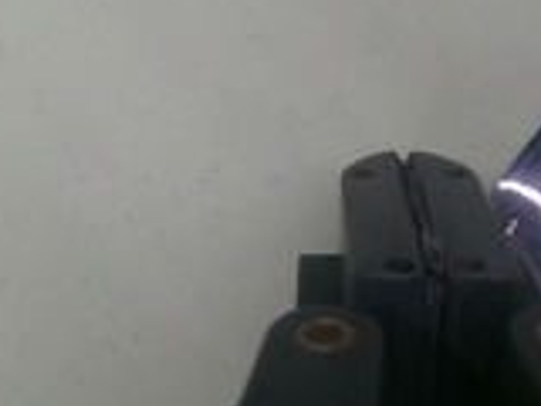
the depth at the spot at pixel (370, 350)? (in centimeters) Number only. 6.5
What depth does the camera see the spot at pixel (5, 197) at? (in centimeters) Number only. 12.4
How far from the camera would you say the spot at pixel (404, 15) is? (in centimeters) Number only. 11.9
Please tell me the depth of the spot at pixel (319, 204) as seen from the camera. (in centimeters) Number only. 11.7
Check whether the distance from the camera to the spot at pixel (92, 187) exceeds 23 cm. no
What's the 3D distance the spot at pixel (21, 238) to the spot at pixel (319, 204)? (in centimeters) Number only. 4.8
